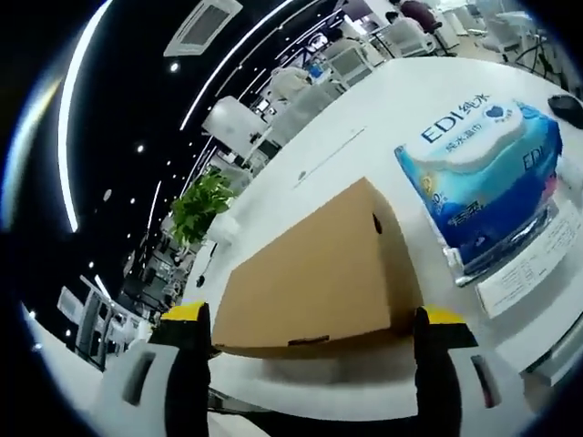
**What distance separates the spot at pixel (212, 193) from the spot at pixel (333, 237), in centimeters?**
72.6

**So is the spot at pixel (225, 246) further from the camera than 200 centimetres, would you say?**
no

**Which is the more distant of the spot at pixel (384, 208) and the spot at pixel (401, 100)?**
spot at pixel (401, 100)

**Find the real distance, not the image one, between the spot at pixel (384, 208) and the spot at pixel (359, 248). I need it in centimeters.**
6.4

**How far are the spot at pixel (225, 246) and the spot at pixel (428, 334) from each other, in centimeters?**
94.2

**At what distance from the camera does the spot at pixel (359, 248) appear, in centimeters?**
14.4

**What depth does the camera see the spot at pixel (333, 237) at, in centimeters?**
17.5

